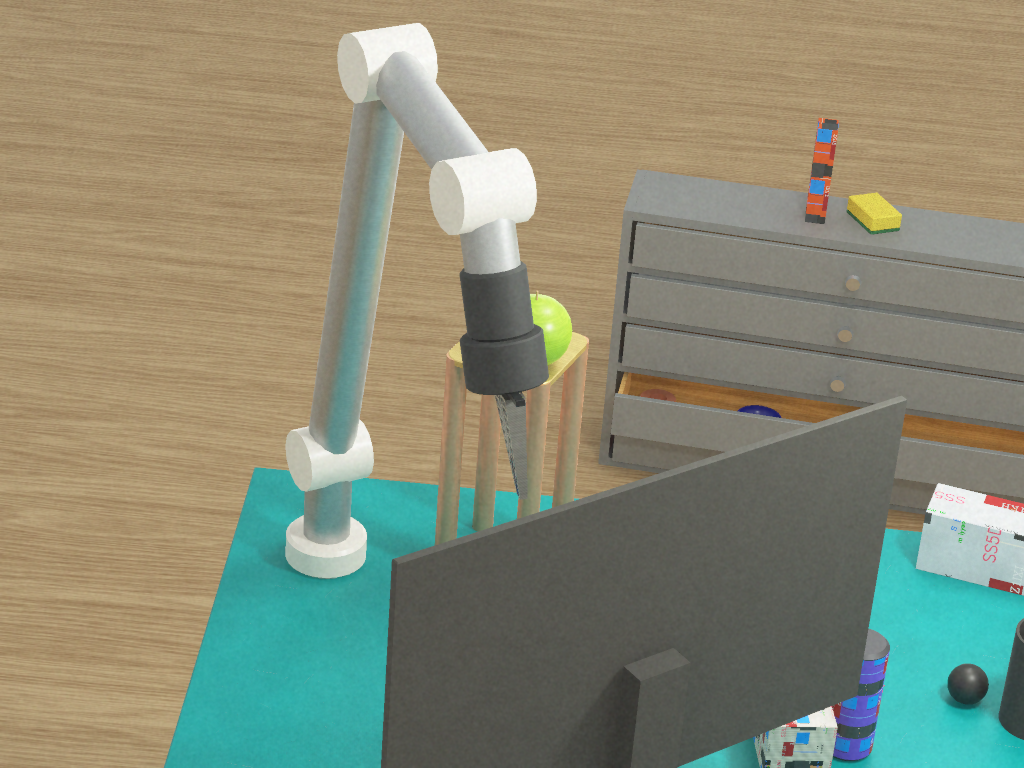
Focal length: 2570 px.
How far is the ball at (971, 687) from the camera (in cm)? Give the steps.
Real size ≈ 4.2 cm
Edges: (953, 669), (982, 698)
Size in pixels = √((982 - 953)² + (698 - 669)²) = 41 px
Distance = focal length × real size / size in pixels = 2570 × 4.2 / 41 = 263.3 cm
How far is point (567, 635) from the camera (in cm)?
218.4
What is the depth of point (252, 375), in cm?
491.3
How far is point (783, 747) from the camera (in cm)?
254.4
